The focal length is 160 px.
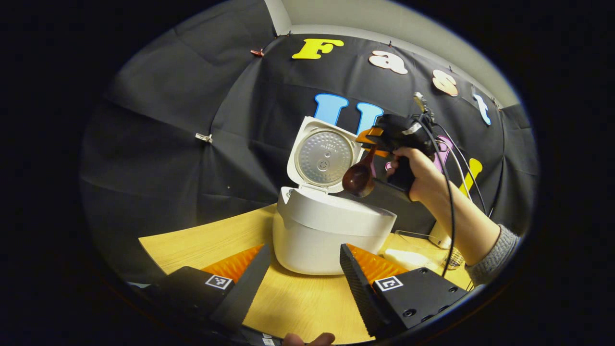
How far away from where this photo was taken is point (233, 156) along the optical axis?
0.764 metres

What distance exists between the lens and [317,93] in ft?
2.250

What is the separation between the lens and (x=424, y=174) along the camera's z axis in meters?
0.192

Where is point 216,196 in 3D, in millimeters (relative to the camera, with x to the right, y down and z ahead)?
(-509, 123, 753)

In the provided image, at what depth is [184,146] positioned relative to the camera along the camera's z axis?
1.718 feet

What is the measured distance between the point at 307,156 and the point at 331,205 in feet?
1.059

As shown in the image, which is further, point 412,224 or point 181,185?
point 412,224

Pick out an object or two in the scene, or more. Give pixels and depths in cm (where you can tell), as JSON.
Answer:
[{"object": "wooden spoon", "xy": [360, 178]}, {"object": "tabletop", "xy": [211, 242], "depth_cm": 25.2}, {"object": "rice cooker", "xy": [331, 231], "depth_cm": 23.2}]

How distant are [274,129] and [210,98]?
16.12 inches

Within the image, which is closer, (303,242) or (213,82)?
(303,242)

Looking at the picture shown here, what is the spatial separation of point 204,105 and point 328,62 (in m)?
0.723

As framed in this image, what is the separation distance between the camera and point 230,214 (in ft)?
2.686

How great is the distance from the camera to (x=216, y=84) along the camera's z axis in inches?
21.99

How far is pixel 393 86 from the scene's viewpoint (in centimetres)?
58.3

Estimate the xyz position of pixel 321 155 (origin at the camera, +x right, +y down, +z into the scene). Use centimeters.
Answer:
(5.1, -8.5, 52.7)

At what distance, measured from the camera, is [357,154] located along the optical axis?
0.538m

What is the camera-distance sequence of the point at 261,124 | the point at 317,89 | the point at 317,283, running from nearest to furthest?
the point at 317,283
the point at 317,89
the point at 261,124

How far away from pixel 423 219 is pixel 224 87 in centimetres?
142.1
